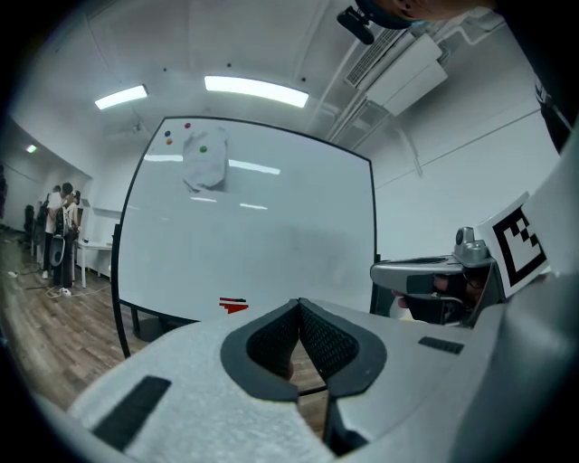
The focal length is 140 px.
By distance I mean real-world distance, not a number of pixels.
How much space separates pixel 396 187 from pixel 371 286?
55.78 inches

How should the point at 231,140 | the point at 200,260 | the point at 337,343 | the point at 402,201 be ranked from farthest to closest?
the point at 402,201, the point at 231,140, the point at 200,260, the point at 337,343

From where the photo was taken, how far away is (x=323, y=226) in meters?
0.572

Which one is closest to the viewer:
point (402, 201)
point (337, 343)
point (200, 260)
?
point (337, 343)

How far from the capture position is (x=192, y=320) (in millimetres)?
387

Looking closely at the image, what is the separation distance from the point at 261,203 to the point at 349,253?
0.442 meters

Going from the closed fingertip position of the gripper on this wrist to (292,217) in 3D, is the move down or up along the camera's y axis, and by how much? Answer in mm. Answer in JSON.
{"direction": "up", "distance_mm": 110}

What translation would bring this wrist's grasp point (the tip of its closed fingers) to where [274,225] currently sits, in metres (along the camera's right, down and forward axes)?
(-0.076, -0.077, 0.406)

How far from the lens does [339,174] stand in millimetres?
634

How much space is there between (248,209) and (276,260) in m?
0.221

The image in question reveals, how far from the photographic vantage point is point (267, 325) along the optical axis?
2.69 inches

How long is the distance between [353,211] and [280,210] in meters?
0.355

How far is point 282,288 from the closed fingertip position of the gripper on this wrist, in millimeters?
421

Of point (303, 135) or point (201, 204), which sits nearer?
point (201, 204)

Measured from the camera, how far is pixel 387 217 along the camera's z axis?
149.1cm

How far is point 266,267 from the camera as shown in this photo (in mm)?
489

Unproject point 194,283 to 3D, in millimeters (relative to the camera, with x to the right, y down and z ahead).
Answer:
(-349, 186, 412)

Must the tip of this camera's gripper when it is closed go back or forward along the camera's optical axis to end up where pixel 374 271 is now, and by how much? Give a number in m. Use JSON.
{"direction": "forward", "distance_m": 0.033}

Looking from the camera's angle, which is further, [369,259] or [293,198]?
[369,259]

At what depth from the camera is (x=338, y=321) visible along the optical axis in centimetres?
7.0

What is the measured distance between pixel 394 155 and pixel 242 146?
1.880 meters

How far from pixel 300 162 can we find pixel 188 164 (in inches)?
18.89

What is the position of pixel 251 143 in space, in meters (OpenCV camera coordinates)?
(-0.182, -0.390, 0.527)

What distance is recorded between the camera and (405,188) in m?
1.274

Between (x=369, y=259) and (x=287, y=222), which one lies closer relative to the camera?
(x=287, y=222)

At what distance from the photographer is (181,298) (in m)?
0.388

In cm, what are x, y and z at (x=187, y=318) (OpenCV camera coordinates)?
(-38.9, 32.4, 38.3)
